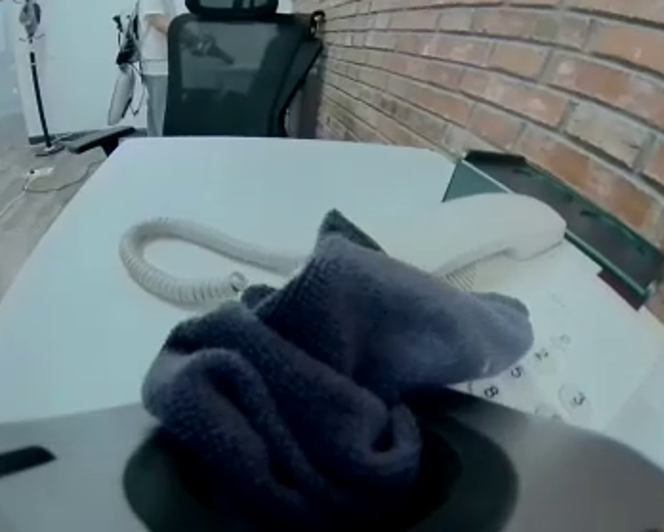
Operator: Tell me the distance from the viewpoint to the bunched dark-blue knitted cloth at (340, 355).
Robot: 3.1 in
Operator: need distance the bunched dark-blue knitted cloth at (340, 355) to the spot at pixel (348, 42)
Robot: 49.0 in
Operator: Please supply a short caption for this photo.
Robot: Dark cloth and telephone at a white table
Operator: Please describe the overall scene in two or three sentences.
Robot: A crumpled dark-blue cloth is in the foreground, in front of a white table on which a white telephone with a coiled cord is visible. A black office chair stands at the far end of the table, with a partly visible person behind it. A brick wall runs along the right-hand side.
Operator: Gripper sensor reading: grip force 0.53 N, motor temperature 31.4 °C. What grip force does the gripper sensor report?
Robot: 0.53 N
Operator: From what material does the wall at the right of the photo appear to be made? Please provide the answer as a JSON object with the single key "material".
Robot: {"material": "brick"}
